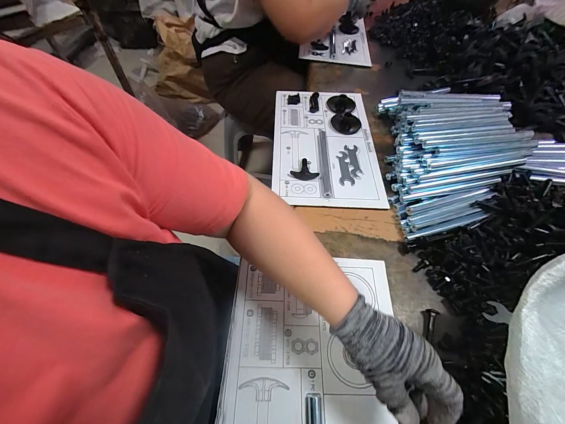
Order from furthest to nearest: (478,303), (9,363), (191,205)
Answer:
(478,303) → (191,205) → (9,363)

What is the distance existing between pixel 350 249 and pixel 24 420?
0.396 meters

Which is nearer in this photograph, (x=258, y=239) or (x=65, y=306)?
(x=65, y=306)

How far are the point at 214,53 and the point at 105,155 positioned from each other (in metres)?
0.854

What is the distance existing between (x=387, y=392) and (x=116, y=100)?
1.074 feet

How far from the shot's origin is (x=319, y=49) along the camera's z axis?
81.9 centimetres

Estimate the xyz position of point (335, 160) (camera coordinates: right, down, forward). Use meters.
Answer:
(0.115, -0.111, 0.547)

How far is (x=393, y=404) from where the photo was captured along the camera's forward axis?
228 mm

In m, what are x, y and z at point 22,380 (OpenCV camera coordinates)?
(-0.142, 0.092, 0.138)

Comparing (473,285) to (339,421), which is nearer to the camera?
(339,421)

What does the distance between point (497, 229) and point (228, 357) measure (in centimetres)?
47.0

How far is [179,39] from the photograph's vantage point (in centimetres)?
155.8

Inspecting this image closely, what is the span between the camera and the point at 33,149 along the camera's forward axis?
13.7 centimetres

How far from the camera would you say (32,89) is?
0.461 ft

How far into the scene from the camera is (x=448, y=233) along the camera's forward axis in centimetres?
43.5

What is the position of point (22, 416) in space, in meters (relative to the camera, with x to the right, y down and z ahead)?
(-0.141, 0.111, 0.138)

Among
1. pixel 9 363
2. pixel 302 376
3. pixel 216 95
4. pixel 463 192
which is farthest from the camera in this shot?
pixel 216 95

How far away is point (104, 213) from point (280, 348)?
0.268 metres

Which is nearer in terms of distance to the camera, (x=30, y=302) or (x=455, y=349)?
(x=30, y=302)

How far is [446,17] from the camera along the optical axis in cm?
79.9

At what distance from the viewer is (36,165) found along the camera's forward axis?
139 millimetres

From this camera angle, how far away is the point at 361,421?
298 millimetres

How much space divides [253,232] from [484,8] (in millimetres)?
995
